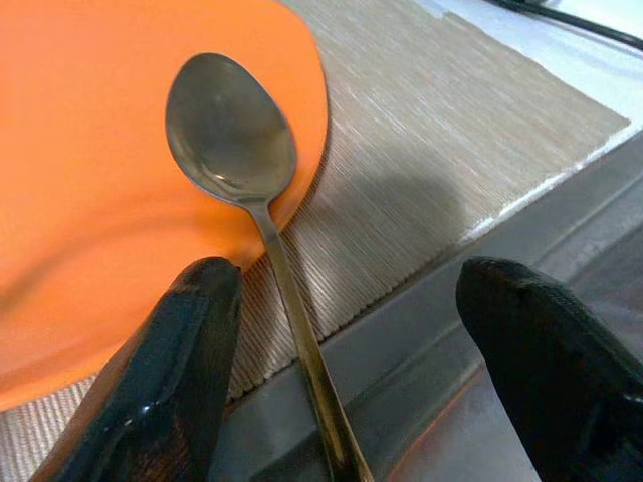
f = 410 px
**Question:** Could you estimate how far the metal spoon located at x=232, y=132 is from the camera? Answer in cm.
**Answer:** 13.7 cm.

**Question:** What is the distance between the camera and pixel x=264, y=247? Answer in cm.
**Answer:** 12.5 cm.

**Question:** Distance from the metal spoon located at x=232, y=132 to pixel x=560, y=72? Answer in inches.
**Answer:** 8.9 in.

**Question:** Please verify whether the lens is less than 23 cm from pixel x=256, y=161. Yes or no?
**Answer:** Yes.

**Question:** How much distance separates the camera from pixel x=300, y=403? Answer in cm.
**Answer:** 10.5 cm.

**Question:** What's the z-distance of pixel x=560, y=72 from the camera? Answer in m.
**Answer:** 0.253 m.

